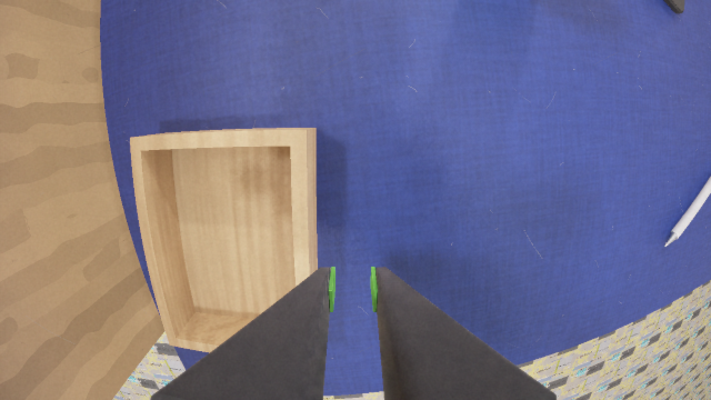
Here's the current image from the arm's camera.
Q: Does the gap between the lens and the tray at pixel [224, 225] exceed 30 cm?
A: No
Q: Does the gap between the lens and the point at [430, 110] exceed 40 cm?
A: No
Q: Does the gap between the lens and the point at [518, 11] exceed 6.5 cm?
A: Yes
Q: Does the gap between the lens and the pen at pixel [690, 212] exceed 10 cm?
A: Yes
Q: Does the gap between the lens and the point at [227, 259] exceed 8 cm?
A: Yes
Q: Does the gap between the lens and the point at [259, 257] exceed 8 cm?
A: Yes
